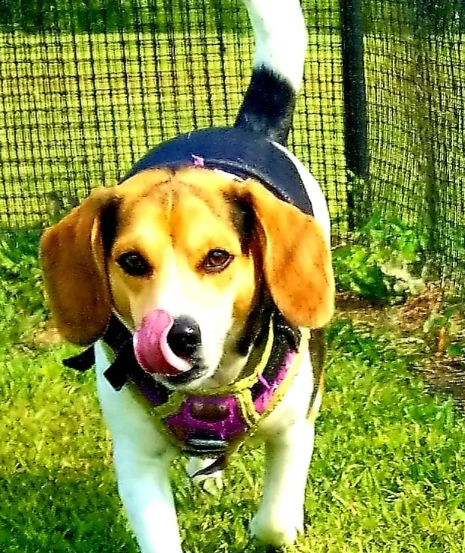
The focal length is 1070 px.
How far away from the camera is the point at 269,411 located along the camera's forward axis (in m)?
2.49

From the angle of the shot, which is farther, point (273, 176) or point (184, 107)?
point (184, 107)

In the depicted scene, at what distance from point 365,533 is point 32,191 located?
2974mm

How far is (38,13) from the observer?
5.66m

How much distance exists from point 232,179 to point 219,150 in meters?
0.37

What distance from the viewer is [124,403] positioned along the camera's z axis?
8.02 feet

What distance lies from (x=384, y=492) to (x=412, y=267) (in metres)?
1.52

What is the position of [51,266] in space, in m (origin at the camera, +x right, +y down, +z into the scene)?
(-0.41, -0.02, 2.39)

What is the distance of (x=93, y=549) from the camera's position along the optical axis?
2932 millimetres

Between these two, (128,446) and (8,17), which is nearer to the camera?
(128,446)

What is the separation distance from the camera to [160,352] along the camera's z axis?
2062mm

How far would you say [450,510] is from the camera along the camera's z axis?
9.87ft

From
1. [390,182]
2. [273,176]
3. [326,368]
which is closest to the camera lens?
[273,176]

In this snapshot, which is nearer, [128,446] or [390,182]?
[128,446]

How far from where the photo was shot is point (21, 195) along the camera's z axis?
5.33 metres

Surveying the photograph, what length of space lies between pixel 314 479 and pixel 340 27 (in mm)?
2493

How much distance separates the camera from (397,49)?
4617 mm

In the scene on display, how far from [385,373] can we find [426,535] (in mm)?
1063

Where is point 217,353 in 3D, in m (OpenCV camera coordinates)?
(-0.03, 0.16, 2.20)

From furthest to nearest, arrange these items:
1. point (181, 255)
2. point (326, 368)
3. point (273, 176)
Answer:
point (326, 368), point (273, 176), point (181, 255)

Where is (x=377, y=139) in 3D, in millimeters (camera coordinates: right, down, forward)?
(663, -626, 4958)

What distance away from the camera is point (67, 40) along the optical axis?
5.81m

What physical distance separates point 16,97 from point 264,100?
2664 mm
